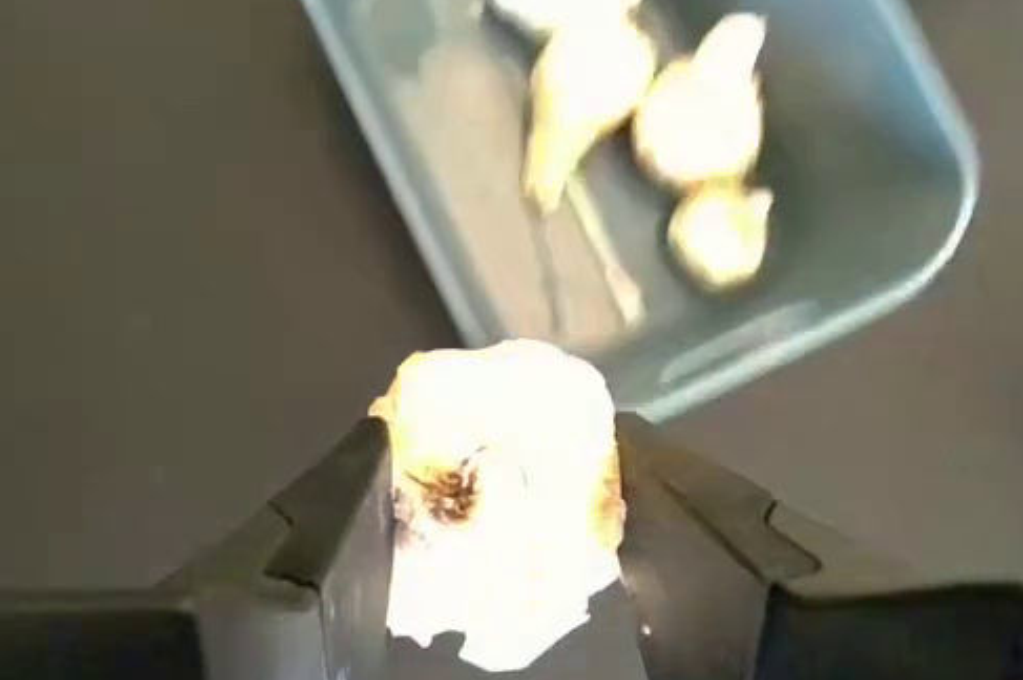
Operator: Horizontally in the image, is the dark grey bin at (868, 162) on the left or the right of the whitish bulb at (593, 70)?
Robot: Right.
Operator: Is the whitish bulb too wide to go between the gripper's fingers at their full opening of 5.3cm? Write 1 for yes and 0 for no.
Robot: 0
